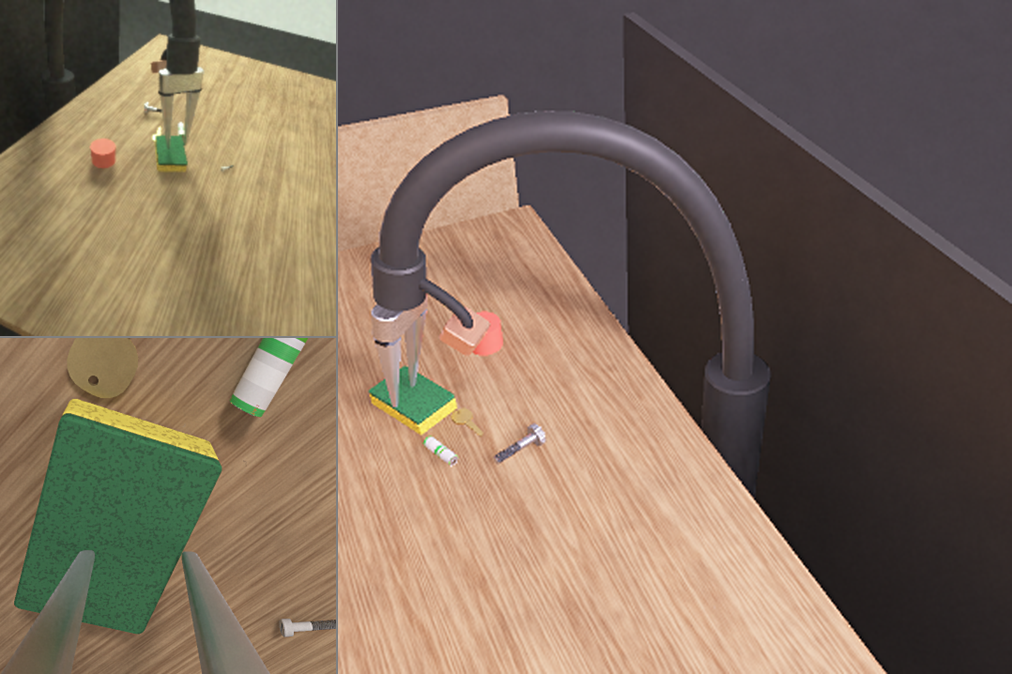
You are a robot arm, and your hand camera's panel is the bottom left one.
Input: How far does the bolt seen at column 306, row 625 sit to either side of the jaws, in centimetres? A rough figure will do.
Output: 9 centimetres right
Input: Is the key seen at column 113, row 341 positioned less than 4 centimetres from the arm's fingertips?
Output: Nope
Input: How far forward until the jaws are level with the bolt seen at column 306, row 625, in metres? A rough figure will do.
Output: About 0.04 metres
